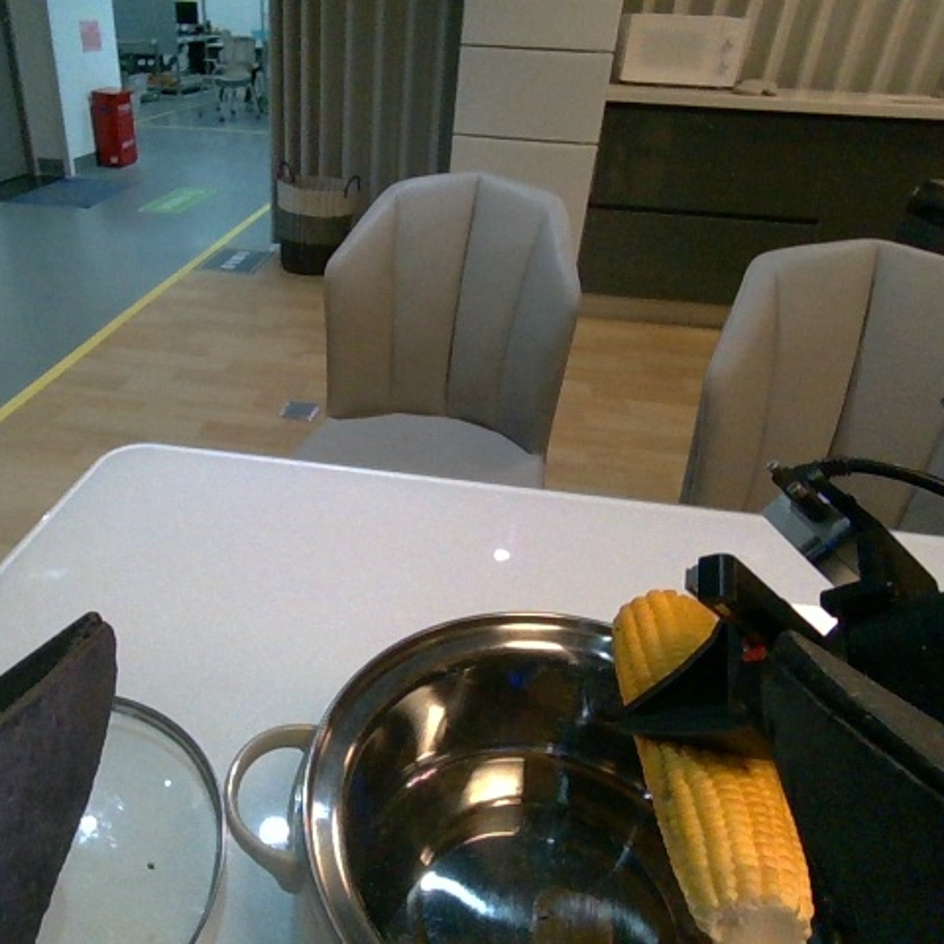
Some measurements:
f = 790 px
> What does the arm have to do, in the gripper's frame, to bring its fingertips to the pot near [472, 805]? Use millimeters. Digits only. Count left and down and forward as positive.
-51, 296, 204
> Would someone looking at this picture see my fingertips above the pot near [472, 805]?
yes
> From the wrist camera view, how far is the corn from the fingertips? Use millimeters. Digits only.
229
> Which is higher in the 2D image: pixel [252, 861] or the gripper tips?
the gripper tips
